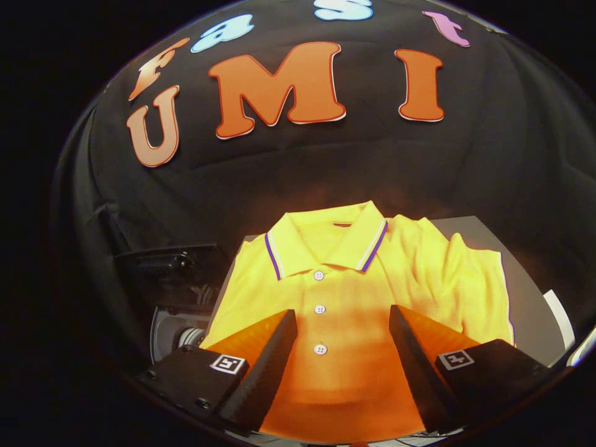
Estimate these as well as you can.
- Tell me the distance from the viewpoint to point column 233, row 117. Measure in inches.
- 19.5 inches
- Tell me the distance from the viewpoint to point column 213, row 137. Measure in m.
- 0.539 metres
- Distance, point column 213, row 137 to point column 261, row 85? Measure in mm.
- 232 millimetres
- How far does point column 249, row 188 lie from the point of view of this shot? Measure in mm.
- 642 millimetres
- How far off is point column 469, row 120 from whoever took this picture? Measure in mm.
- 378 millimetres
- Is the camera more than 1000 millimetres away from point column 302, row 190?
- No
